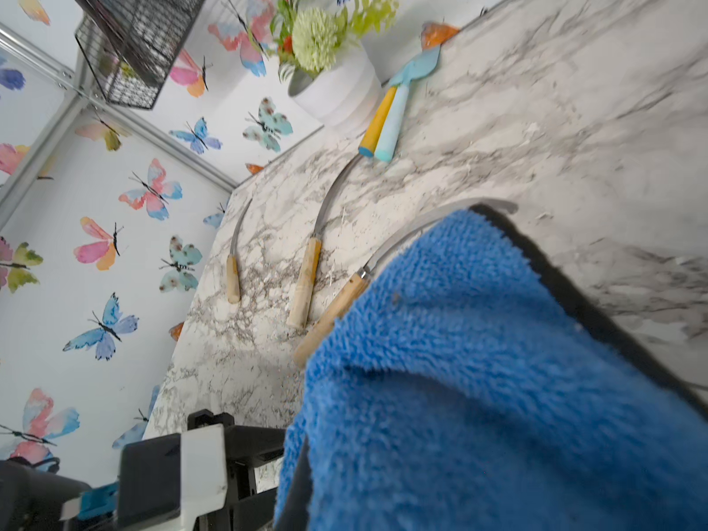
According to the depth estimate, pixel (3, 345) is 515 millimetres from the camera.
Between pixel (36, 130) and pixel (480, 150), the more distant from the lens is pixel (36, 130).
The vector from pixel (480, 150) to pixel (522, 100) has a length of 57 millimetres.
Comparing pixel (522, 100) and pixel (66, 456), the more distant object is pixel (66, 456).
